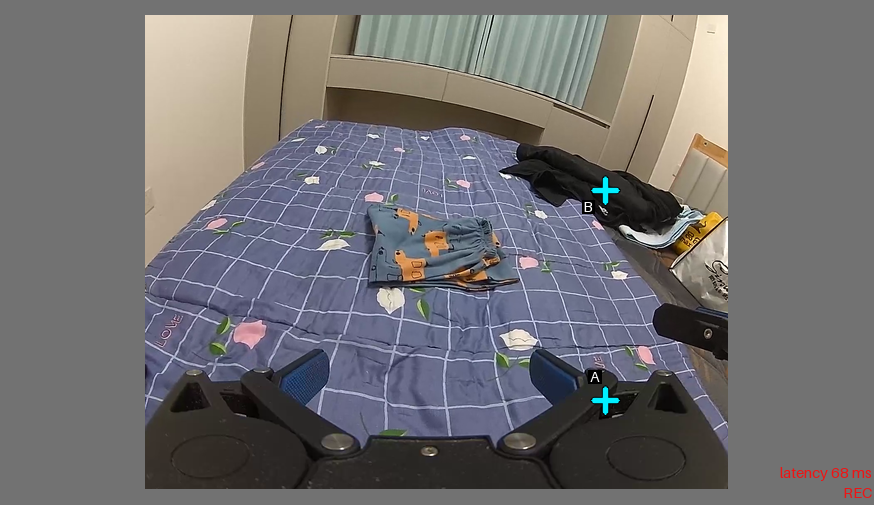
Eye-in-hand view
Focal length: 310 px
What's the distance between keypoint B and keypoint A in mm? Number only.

1138

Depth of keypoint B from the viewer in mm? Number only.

1020

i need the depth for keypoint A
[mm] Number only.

75

